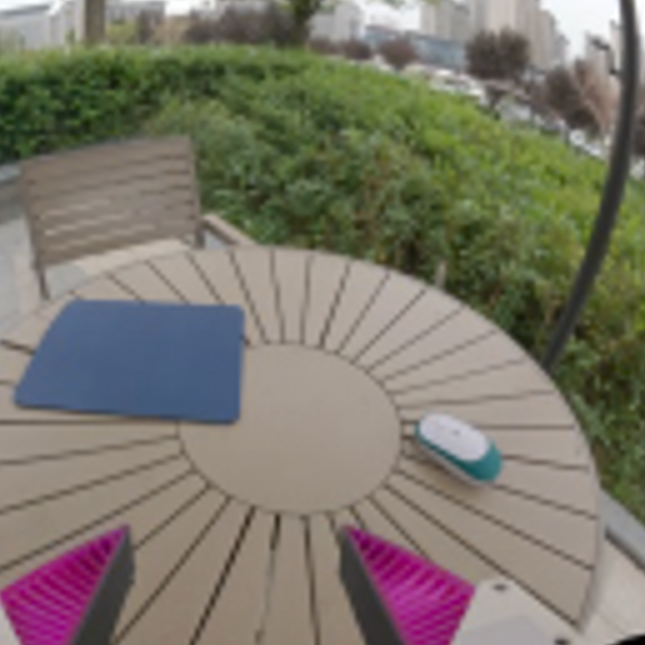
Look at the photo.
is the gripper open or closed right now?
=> The gripper is open, with a wide gap between its fingers.
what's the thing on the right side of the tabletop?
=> It's a computer mouse with a white top and teal sides.
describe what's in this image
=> A gripper with magenta fingers is over a round slatted outdoor table holding a blue mouse pad and a white-and-teal mouse, with a chair, green hedges and city buildings behind.
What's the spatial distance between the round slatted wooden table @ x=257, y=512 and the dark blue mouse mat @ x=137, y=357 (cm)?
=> 24.0 cm.
